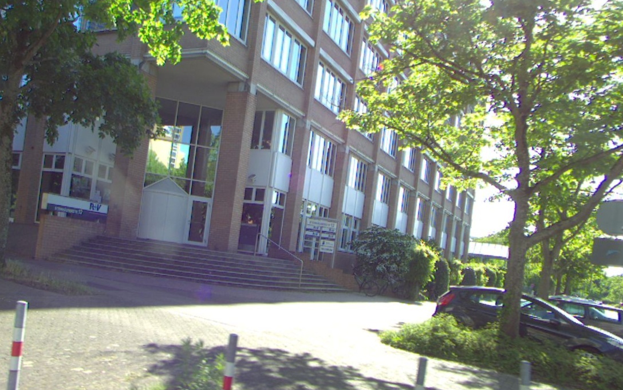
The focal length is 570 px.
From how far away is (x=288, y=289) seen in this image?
19.8 metres

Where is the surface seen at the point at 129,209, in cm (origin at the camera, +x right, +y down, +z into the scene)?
(-694, 48, 2083)

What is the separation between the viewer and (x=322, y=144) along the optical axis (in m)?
31.4

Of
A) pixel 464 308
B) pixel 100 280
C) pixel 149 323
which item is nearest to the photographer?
pixel 149 323

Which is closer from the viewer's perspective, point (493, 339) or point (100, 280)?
point (493, 339)

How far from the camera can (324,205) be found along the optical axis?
31557 millimetres

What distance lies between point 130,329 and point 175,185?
62.1 feet

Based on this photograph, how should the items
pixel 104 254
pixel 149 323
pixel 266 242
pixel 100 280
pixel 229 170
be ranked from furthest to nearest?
pixel 266 242 > pixel 229 170 > pixel 104 254 > pixel 100 280 > pixel 149 323

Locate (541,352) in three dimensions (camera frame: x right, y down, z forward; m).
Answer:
(4.12, 2.77, 10.73)

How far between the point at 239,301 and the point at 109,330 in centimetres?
682

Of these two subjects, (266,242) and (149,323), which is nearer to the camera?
(149,323)

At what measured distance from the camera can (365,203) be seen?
37.5 metres

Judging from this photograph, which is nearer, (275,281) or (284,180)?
(275,281)

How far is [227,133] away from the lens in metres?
22.8

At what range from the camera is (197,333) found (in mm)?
8357

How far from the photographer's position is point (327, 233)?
25819 mm

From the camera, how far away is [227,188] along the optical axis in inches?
882

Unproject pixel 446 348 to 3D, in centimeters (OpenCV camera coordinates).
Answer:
(245, 273, 1064)

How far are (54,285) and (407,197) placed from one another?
127 ft

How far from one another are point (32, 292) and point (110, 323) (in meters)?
3.03

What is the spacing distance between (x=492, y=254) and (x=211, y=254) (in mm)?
60404

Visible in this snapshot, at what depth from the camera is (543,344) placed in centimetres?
1204

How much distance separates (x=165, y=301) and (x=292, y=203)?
633 inches
